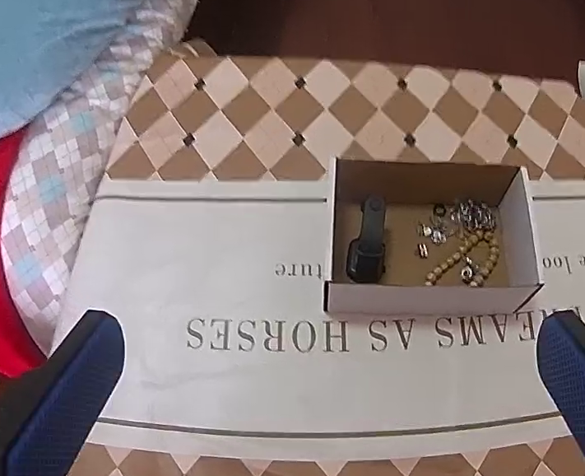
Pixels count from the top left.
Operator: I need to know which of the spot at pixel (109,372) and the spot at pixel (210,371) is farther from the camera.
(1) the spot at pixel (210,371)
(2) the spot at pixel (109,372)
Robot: 1
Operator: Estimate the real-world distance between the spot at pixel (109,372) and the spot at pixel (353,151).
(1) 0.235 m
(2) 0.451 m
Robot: 2
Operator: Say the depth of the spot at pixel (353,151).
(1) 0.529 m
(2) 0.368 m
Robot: 1
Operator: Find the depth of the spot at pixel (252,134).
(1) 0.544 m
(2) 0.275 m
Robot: 1
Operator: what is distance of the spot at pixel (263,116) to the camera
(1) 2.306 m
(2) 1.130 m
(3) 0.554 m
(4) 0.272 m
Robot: 3
